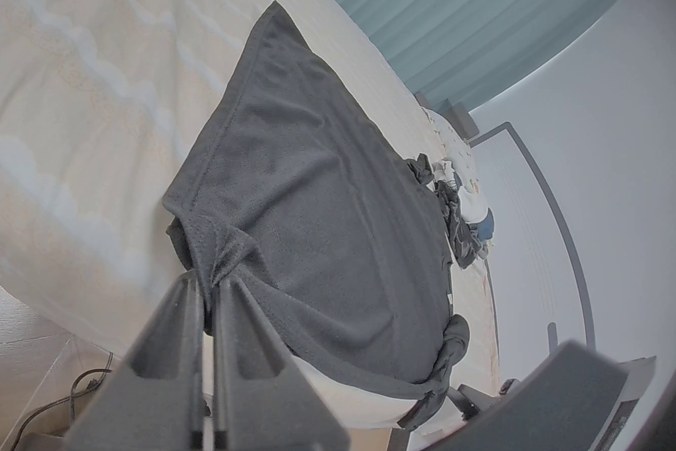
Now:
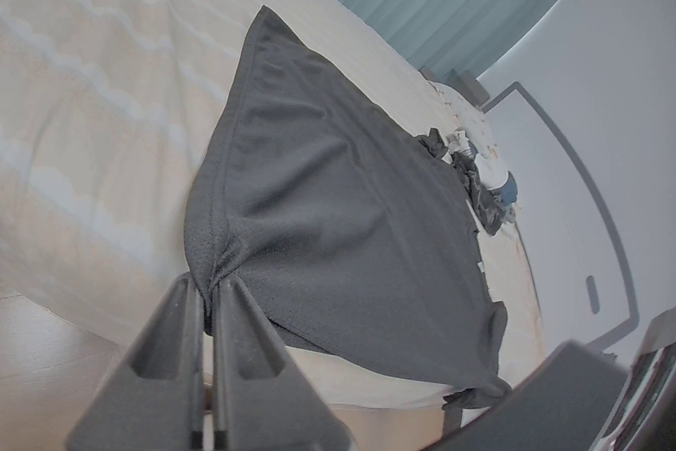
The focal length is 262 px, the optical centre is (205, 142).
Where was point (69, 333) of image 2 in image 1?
[24, 312]
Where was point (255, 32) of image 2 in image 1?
[262, 26]
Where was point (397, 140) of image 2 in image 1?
[387, 161]
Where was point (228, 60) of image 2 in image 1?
[230, 50]
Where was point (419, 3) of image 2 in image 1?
[424, 30]
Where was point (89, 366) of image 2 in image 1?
[42, 348]
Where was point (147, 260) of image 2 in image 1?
[110, 258]
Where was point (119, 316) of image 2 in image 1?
[74, 311]
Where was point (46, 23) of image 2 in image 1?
out of view
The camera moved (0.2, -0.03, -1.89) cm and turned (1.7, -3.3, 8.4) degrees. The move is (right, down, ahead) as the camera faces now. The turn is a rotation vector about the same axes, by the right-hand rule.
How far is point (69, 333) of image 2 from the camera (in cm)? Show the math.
Same point in image 1: (24, 312)
Lens distortion: too large to triangulate
Depth ≈ 38.2 cm
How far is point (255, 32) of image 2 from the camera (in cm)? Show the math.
Same point in image 1: (262, 26)
Lens distortion: too large to triangulate
Depth ≈ 32.4 cm
